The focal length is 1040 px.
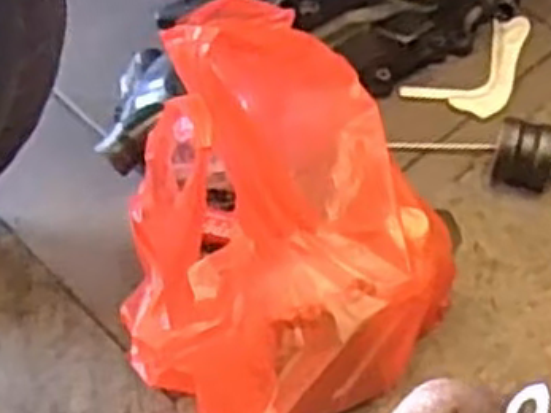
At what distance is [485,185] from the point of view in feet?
3.001

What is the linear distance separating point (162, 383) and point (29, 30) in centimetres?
28.1

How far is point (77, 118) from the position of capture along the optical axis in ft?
3.227

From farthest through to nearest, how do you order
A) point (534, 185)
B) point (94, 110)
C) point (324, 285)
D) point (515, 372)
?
point (94, 110) → point (534, 185) → point (515, 372) → point (324, 285)

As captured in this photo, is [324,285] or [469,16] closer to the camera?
[324,285]

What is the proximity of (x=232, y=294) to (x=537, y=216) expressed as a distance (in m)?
0.348

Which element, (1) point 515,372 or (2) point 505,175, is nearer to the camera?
(1) point 515,372

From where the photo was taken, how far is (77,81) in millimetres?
1008

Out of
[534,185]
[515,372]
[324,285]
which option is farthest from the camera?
[534,185]

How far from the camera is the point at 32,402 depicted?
2.636ft

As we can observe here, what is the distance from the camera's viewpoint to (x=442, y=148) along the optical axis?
94.1 centimetres

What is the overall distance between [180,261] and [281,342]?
129mm

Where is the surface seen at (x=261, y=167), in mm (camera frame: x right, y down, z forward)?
(-10, -27, 716)

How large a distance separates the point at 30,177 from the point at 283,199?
306 mm

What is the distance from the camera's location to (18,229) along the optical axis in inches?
35.90

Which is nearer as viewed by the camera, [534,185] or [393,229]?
[393,229]

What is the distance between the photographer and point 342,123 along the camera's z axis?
0.809 meters

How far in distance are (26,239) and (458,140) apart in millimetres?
395

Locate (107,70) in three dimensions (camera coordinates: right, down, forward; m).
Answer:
(-0.165, -0.133, 1.025)

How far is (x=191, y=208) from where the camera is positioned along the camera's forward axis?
61.5cm

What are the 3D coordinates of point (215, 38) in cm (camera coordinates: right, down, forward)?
(-3.7, -10.3, 64.4)

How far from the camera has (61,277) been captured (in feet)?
2.884

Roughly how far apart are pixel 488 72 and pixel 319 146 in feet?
0.930
